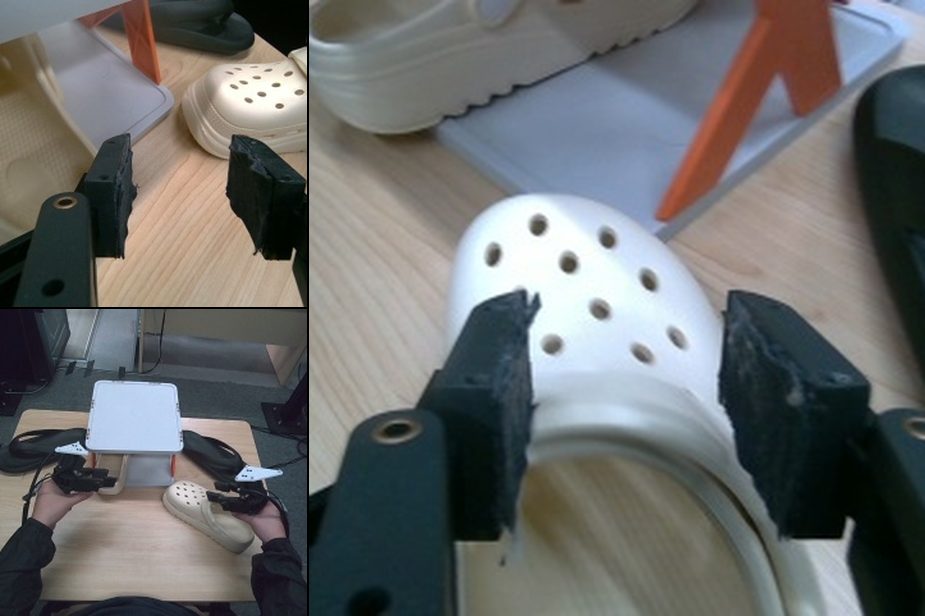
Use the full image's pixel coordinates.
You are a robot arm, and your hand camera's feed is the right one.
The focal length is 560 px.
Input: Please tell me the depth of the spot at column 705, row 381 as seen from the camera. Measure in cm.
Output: 17.0cm.
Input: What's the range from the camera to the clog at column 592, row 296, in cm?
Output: 17.7cm.
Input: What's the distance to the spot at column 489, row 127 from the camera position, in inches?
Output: 12.3in.
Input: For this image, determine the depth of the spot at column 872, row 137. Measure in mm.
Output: 272mm.
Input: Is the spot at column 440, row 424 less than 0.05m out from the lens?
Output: No.
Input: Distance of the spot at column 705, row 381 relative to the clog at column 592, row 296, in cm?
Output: 4.3cm.
